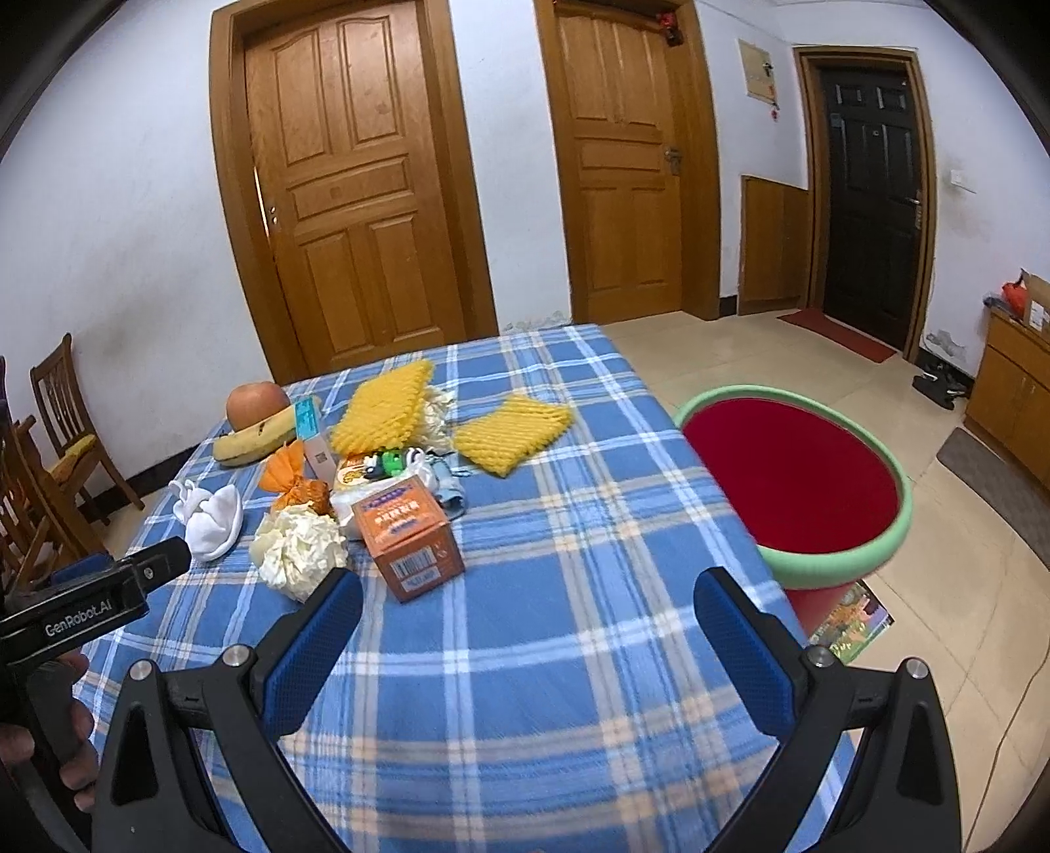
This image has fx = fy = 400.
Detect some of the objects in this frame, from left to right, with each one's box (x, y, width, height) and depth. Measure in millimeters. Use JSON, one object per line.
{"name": "white cloth bundle", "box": [169, 480, 74, 82], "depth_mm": 239}
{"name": "yellow banana", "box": [213, 404, 83, 64], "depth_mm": 339}
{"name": "white crumpled paper ball", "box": [249, 505, 98, 97], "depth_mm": 194}
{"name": "orange plastic bag", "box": [259, 440, 74, 75], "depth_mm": 261}
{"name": "yellow sponge cloth", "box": [330, 360, 104, 96], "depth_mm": 285}
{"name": "orange cardboard box", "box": [352, 476, 112, 126], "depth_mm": 192}
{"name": "yellow sponge cloth", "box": [453, 395, 120, 82], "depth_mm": 297}

